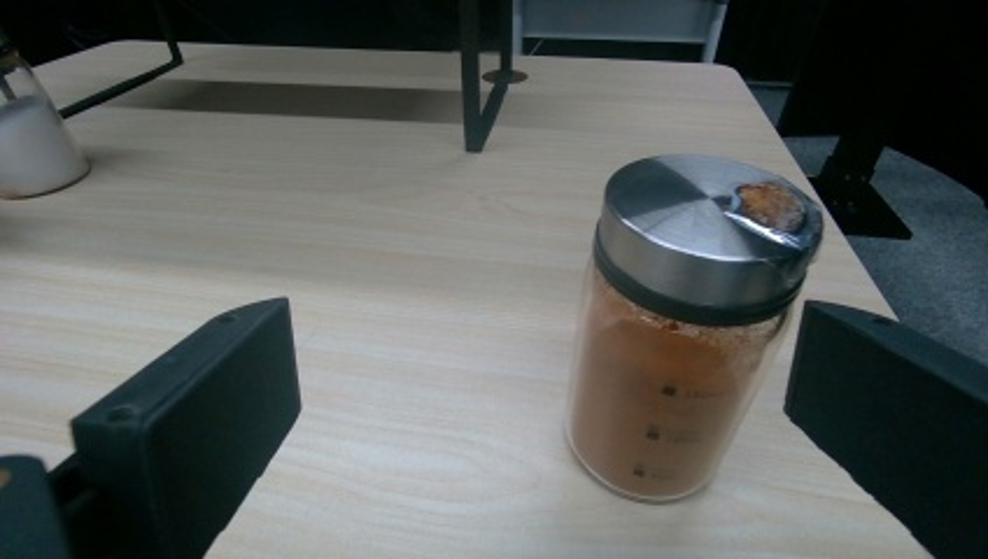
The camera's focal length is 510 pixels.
Wider than 2 cm? I mean the orange-spice jar. Answer yes or no.
Answer: Yes.
From the image, estimate how long the orange-spice jar really is.
Answer: Probably 10.5 cm.
